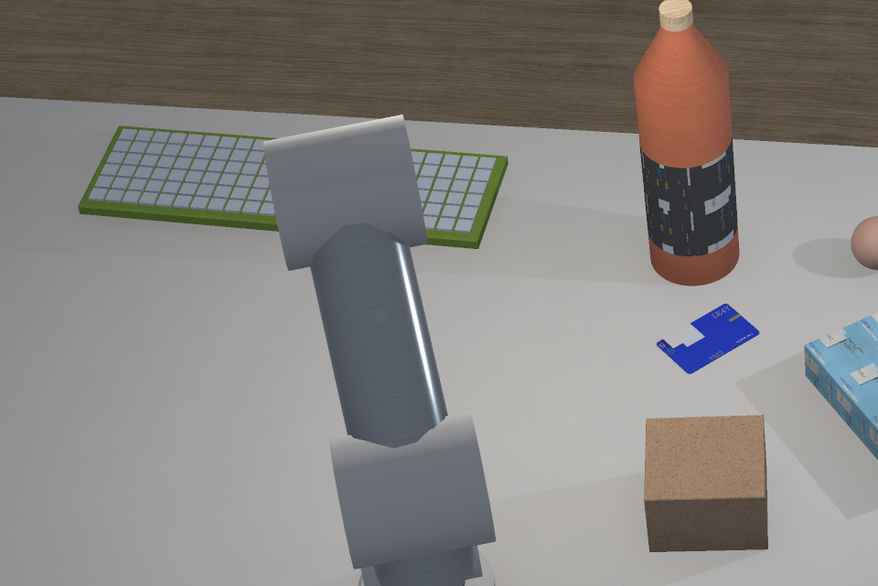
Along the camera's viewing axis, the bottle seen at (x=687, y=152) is 2.47 m out.
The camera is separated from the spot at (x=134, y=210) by 2.75 m.
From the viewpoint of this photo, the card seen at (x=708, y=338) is 2.53 m away.
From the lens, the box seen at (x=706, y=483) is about 2.31 m away.
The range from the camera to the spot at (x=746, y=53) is 4.02 m.
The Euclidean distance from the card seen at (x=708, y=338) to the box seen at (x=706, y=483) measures 0.26 m.
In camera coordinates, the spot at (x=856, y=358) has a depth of 2.43 m.
